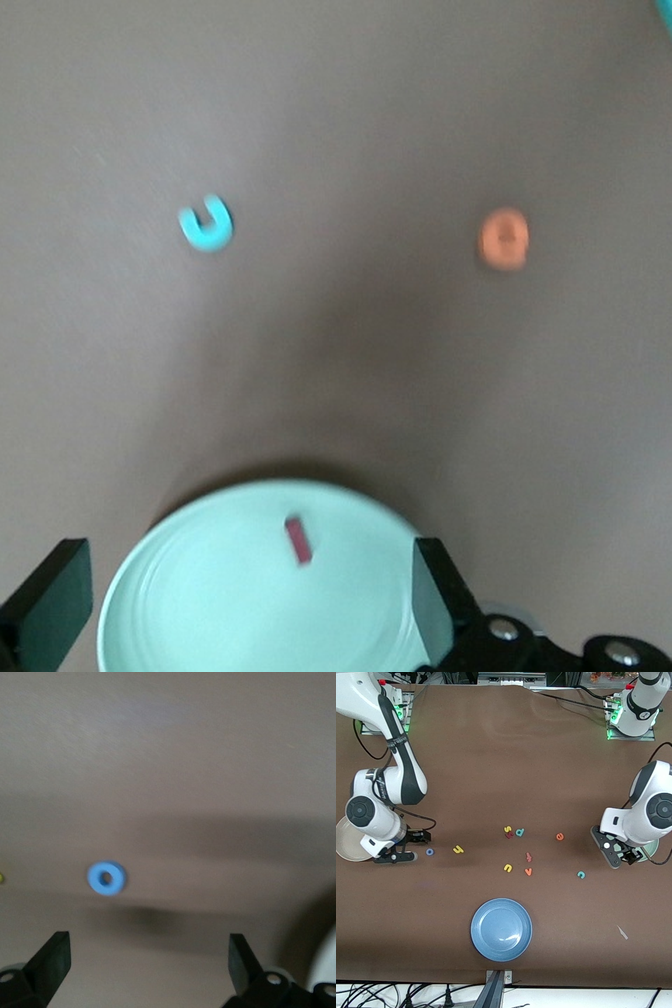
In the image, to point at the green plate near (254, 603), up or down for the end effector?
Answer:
down
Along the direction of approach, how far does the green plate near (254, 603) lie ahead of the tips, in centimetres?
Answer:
14.2
